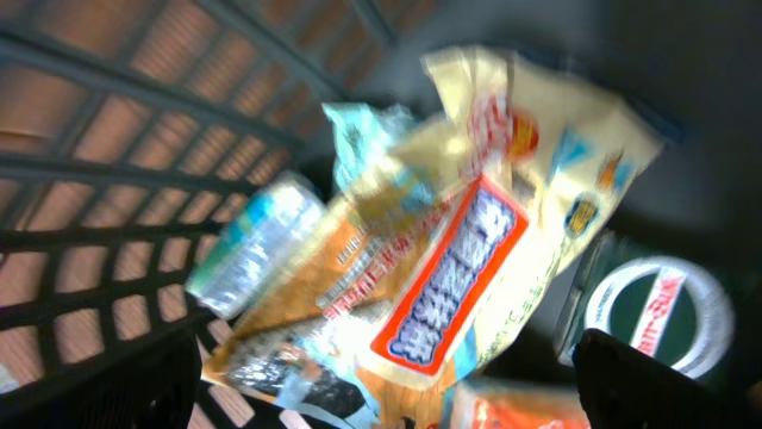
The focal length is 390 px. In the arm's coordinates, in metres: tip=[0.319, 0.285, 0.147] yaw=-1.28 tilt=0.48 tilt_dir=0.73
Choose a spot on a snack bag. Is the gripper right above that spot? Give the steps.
Snack bag: at (413, 280)
Going straight down, the gripper lands at: (419, 288)
Error right in the image ~ -0.003 m
Error up in the image ~ 0.004 m
Image right, in the arm's axes = (cos(yaw), sin(yaw)) = (cos(-1.28), sin(-1.28)) = (0.287, -0.958)
Image up, in the arm's axes = (-sin(yaw), cos(yaw)) = (0.958, 0.287)
Move = error right * image right + error up * image up = -0.003 * (0.287, -0.958) + 0.004 * (0.958, 0.287) = (0.003, 0.004) m
New position = tip + move = (0.319, 0.285) + (0.003, 0.004) = (0.322, 0.289) m
Length of the move = sqrt(0.003**2 + 0.004**2) = 0.005 m
Lined up (within 0.02 m)? 0.005 < 0.02, so yes
